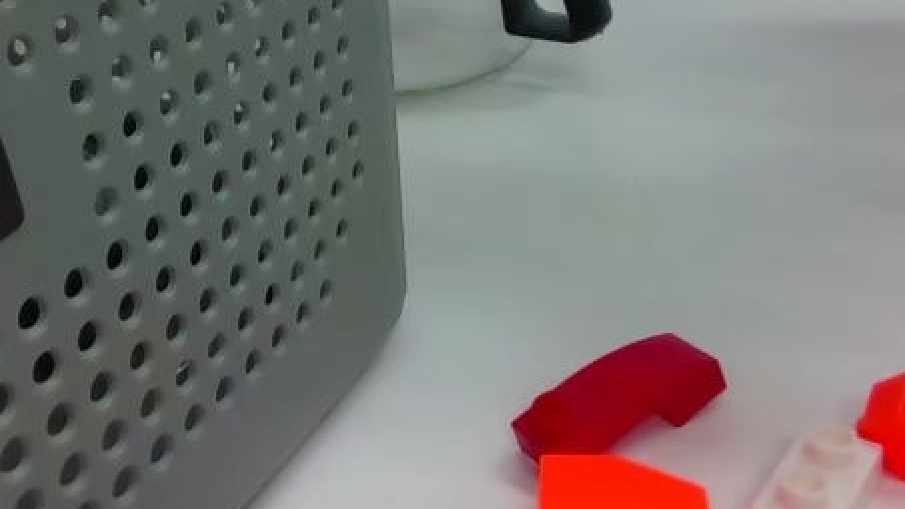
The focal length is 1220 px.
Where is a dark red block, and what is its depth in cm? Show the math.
Pixel: (617, 395)
Edges: (516, 433), (718, 362)
Apparent size = √((718 − 516)² + (433 − 362)²) = 214 px
Real size ≈ 5.1 cm
Distance = focal length × real size ÷ apparent size = 1220 × 5.1 ÷ 214 = 29.1 cm
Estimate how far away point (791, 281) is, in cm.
32.9
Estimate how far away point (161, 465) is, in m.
0.23
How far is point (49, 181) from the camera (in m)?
0.20
